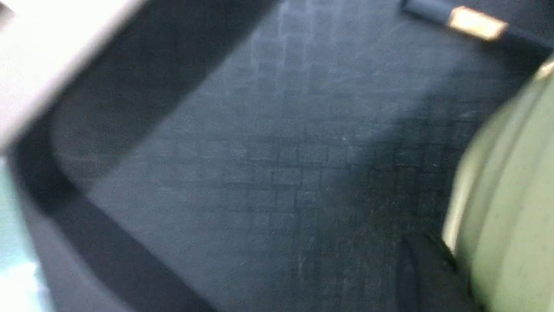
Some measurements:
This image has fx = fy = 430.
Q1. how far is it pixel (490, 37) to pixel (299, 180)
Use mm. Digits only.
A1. 101

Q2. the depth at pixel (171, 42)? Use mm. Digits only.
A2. 175

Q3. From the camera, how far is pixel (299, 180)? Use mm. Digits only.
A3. 190

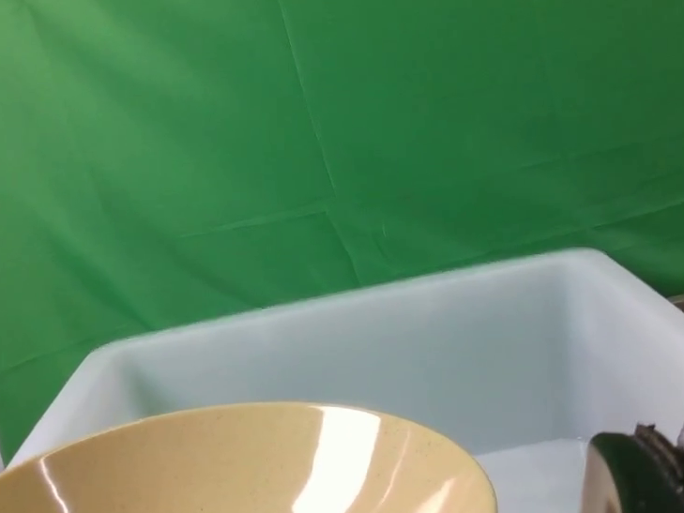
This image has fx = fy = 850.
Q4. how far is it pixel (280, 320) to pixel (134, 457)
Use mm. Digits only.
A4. 232

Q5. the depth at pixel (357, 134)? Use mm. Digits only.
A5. 656

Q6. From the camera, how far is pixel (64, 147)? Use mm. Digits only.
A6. 661

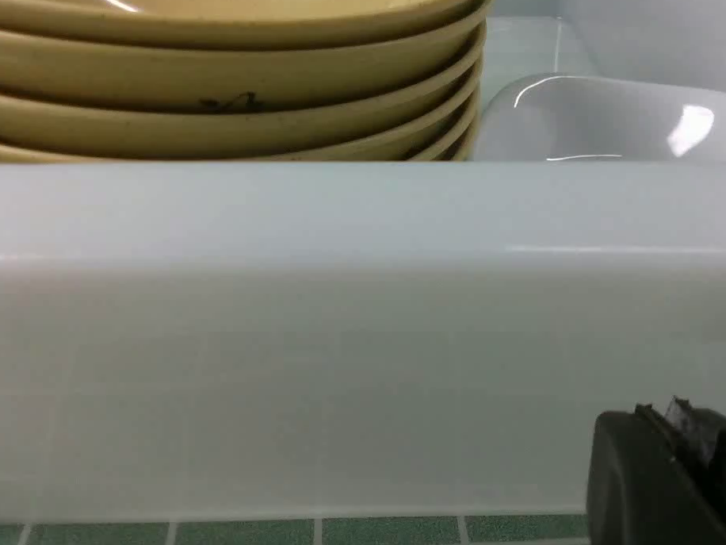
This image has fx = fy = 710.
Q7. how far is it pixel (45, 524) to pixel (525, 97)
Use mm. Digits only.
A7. 254

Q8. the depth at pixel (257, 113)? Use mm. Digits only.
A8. 198

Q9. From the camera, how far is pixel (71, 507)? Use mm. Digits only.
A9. 220

